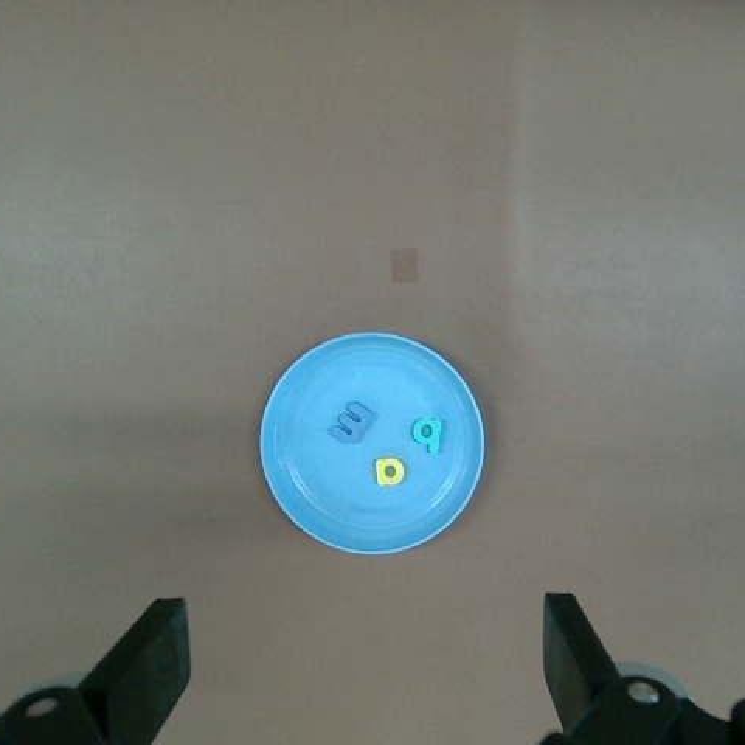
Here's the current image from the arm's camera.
Width of the blue plate greater than 10 inches? (yes/no) Answer: No.
